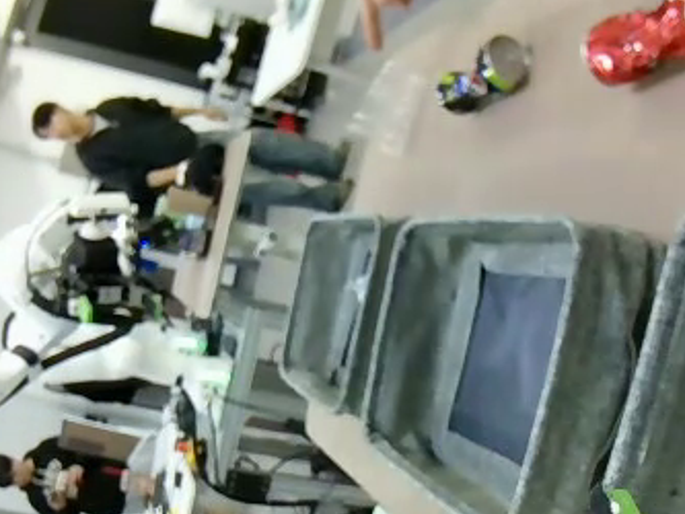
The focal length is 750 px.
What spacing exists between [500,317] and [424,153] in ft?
1.095

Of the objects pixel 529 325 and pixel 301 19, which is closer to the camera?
pixel 529 325

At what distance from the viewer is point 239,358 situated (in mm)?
2470

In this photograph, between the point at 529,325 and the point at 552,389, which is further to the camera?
the point at 529,325

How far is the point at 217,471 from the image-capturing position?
8.182 ft

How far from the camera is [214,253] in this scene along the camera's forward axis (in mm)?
2467

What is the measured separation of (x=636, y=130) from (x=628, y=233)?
10.4 centimetres

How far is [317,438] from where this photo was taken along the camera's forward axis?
3.557ft

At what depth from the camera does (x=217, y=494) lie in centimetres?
248.8

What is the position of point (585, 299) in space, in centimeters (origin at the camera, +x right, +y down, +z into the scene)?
(15.1, 2.5, 45.3)

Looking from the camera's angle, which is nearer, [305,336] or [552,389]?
[552,389]

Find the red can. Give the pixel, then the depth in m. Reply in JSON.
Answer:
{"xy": [657, 31], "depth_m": 0.466}

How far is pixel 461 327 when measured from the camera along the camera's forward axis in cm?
71.4

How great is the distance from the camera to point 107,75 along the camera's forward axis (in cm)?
584.6

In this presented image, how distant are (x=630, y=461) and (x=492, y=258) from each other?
33.2 centimetres

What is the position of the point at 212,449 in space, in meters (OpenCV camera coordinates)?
(-0.447, 0.654, 2.506)

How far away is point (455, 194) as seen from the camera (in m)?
0.822

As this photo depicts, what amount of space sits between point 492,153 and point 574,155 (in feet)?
0.493
